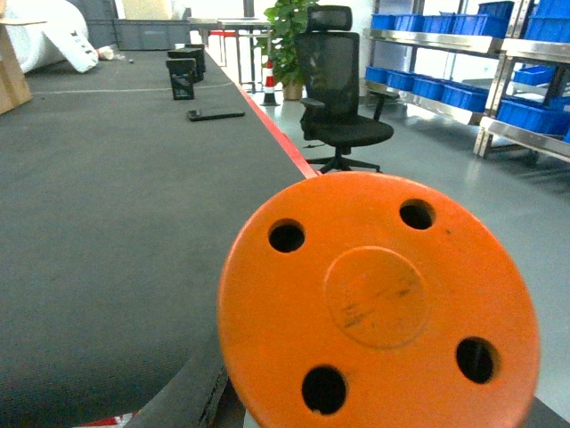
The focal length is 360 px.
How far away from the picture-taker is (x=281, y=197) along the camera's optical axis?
8.4 centimetres

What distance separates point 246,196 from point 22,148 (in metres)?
0.600

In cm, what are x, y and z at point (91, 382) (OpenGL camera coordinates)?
(-18.7, -14.9, -33.2)

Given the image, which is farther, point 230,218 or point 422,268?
point 230,218

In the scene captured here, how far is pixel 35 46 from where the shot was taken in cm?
154.7

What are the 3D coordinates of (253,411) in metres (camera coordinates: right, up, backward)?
(-0.007, -0.035, -0.066)

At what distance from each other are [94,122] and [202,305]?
85.3 centimetres

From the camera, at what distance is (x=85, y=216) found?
0.567 metres

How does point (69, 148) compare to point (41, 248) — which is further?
point (69, 148)

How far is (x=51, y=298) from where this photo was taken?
0.406 metres

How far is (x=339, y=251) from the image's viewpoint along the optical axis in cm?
7.8

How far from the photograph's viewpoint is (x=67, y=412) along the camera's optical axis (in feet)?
1.097

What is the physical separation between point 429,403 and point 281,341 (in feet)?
0.096

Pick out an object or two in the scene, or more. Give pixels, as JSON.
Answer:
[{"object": "black mesh office chair", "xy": [334, 89]}, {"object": "steel shelving", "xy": [529, 137]}]

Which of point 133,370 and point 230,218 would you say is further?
point 230,218

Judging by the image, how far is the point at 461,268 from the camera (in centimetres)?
7.6

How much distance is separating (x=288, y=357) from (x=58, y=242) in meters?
0.542

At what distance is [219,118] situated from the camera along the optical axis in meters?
1.061
